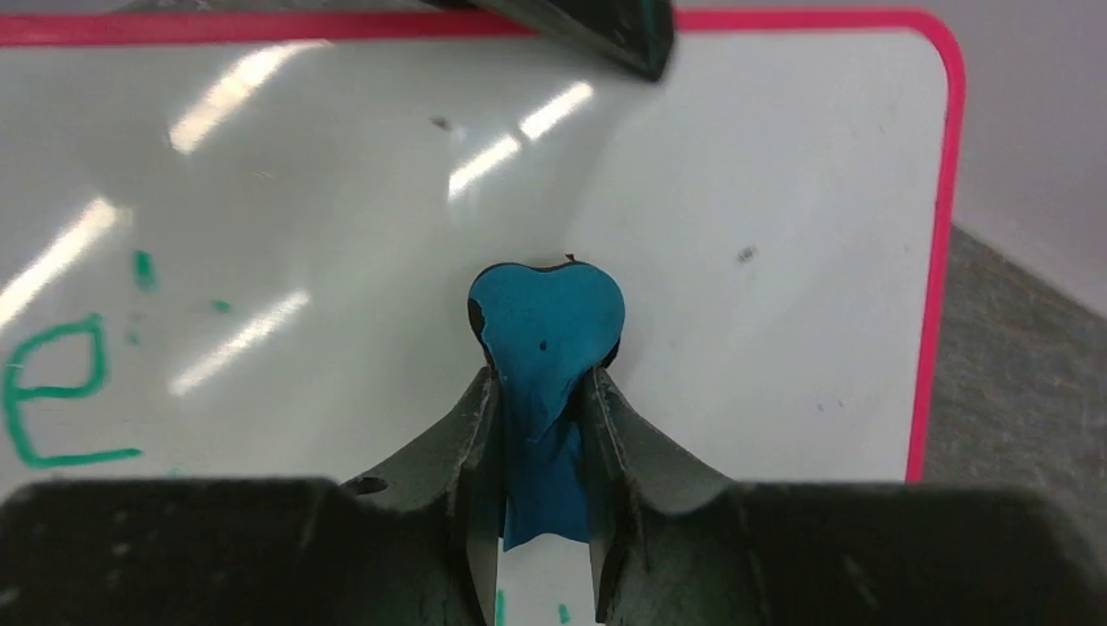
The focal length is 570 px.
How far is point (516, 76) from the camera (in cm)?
13.6
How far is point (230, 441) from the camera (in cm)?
14.4
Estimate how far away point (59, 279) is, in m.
0.129
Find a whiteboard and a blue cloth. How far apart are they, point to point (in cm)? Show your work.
Whiteboard: at (274, 185), depth ≈ 13.3 cm
Blue cloth: at (555, 312), depth ≈ 13.2 cm
Gap across the image ≈ 7.3 cm
Depth gap = 13.3 − 13.2 = 0.1 cm
Distance = √(gap across the image² + depth gap²) = √(7.3² + 0.1²) = 7.3 cm
